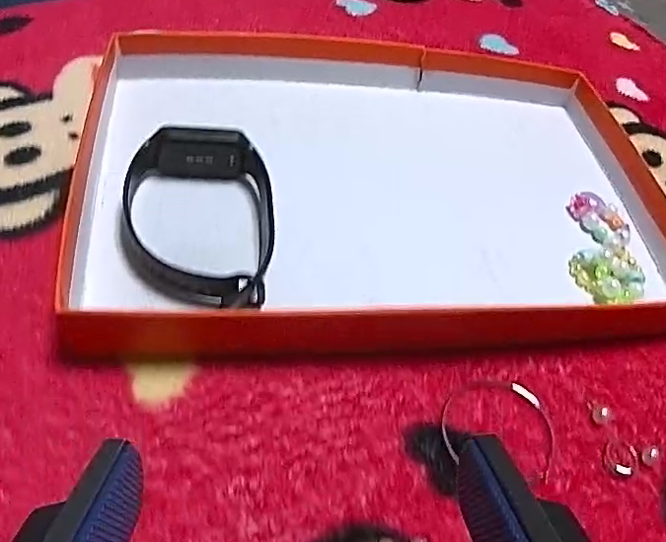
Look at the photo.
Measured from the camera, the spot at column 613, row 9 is 54.4 cm away.
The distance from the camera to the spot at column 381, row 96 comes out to 35.2 cm.
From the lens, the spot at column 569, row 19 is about 50.3 cm away.
